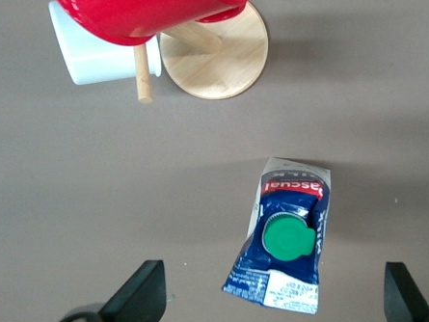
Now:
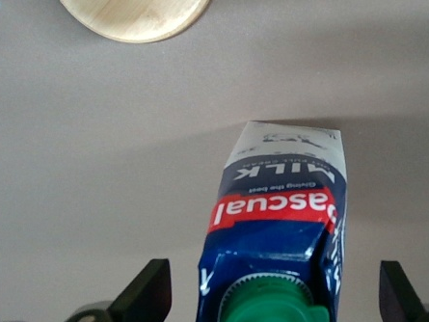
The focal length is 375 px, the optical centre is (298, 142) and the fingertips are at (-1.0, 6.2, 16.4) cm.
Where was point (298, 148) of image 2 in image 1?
[305, 169]
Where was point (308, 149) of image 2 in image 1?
[310, 171]
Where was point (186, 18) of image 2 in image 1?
[241, 88]
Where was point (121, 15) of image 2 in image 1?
[202, 81]
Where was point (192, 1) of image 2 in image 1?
[247, 78]
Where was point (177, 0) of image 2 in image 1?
[238, 77]
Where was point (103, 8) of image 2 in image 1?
[191, 75]
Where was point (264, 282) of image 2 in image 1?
[286, 215]
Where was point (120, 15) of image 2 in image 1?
[201, 81]
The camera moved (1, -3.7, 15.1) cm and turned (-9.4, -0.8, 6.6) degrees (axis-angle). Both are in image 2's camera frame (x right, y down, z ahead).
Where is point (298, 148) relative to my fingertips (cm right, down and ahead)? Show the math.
Same point in image 1: (305, 169)
Lens distortion: small
Corrected for the turn = (305, 169) rotated by (9.4, 0.8, -6.6) degrees = (310, 106)
Parallax in y = 106 - 148 = -42 px
Pixels from centre = 106 - 142 = -36 px
Depth = (focal length * move down - pixels from centre * move ahead) / parallax = (375 * (-3.7) - (-36) * 15.1) / (-42) = (-1387.5 - (-543.6)) / (-42) = -843.9 / (-42) = 20.1 cm
Right of the camera = (x - centre x) * depth / focal length = (298 - 298) * 20.1 / 375 = 0.0 cm
Down from the camera = (y - centre y) * depth / focal length = (148 - 142) * 20.1 / 375 = 0.3 cm
Offset = (right, down, depth) - fingertips = (0.0, 0.3, 20.1) - (-1.0, 6.2, 16.4) = (1.0, -5.9, 3.7) cm
Between the fingers? no
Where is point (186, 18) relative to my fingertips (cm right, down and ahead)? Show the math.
Same point in image 1: (241, 88)
Lens distortion: small
Corrected for the turn = (241, 88) rotated by (9.4, 0.8, -6.6) degrees = (235, 30)
Parallax in x = 235 - 186 = 49 px
Pixels from centre = 235 - 298 = -63 px
Depth = (focal length * move right - pixels from centre * move ahead) / parallax = (375 * 1 - (-63) * 15.1) / 49 = (375 - (-951.3)) / 49 = 1326.3 / 49 = 27.1 cm
Right of the camera = (x - centre x) * depth / focal length = (186 - 298) * 27.1 / 375 = -8.1 cm
Down from the camera = (y - centre y) * depth / focal length = (18 - 142) * 27.1 / 375 = -9.0 cm
Offset = (right, down, depth) - fingertips = (-8.1, -9.0, 27.1) - (-1.0, 6.2, 16.4) = (-7.1, -15.2, 10.7) cm
Between the fingers? no
